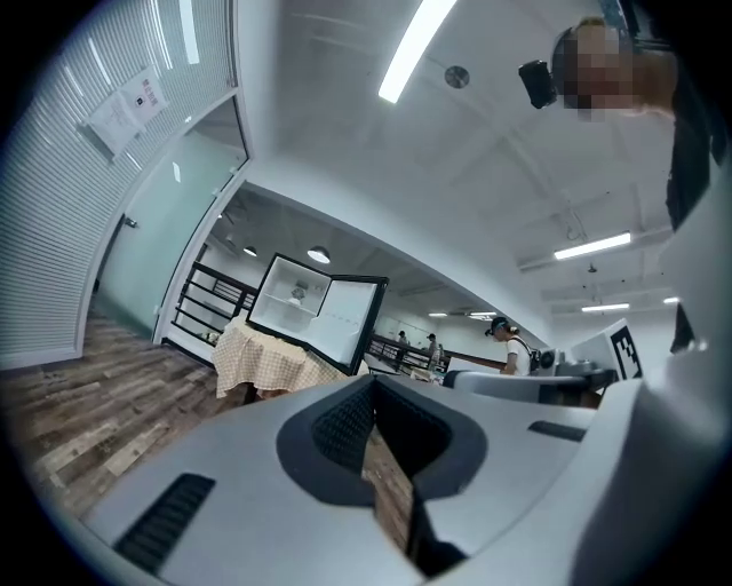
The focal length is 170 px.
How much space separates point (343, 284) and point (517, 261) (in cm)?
443.7

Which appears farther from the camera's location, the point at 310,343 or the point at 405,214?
the point at 405,214

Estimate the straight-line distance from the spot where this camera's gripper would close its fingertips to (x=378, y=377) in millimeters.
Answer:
5

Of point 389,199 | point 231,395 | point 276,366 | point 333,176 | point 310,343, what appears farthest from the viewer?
point 389,199

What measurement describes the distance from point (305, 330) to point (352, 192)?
6.441ft

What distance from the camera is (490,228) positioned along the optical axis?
114.50 inches

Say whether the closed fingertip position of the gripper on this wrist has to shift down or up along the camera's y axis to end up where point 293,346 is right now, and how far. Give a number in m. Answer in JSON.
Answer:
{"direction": "down", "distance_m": 0.252}

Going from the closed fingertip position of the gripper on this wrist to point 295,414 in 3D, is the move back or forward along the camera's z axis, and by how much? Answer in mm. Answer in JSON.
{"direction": "back", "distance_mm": 50}

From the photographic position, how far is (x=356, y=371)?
26.64 inches

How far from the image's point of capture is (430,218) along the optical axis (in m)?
2.611

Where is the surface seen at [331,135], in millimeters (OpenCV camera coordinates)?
(-583, -2455, 2107)

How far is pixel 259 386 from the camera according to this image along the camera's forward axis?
641 mm

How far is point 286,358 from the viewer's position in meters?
0.714

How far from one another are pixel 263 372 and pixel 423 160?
316.1 centimetres

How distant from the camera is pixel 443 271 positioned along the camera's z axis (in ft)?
8.287

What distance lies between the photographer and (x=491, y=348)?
4736mm

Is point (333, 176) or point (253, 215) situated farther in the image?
point (253, 215)

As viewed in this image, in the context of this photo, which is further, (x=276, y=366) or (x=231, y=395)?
(x=231, y=395)

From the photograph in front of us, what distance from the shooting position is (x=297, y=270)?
1.091m

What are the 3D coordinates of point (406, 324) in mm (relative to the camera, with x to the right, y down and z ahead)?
(1160, 956, 5162)

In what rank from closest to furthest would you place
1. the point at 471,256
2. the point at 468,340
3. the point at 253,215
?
the point at 471,256
the point at 253,215
the point at 468,340

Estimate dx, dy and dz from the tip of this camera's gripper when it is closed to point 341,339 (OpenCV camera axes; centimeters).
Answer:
(-13.0, 15.4, 64.6)

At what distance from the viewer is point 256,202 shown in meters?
3.214

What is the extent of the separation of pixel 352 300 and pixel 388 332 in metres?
4.355

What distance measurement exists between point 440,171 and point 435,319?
437.7 cm

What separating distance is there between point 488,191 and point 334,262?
3.949 metres

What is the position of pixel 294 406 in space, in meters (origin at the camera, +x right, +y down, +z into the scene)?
(-0.033, 0.051, 0.066)
